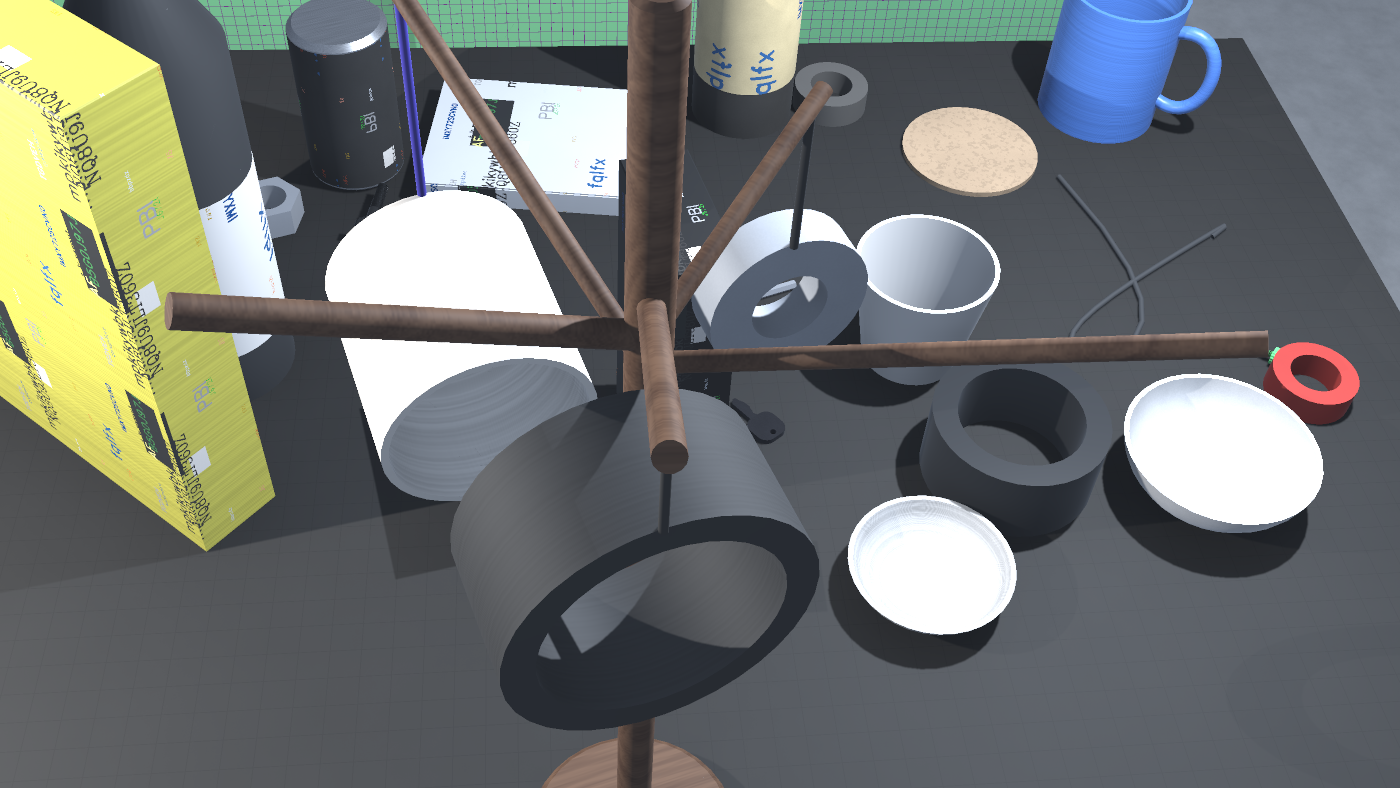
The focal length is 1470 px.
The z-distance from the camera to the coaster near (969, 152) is 1.100m.
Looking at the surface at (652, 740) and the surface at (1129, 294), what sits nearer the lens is the surface at (652, 740).
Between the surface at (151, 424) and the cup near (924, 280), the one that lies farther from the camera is the cup near (924, 280).
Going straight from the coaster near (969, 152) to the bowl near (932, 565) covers 0.384m.
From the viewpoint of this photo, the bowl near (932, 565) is 0.845m away.
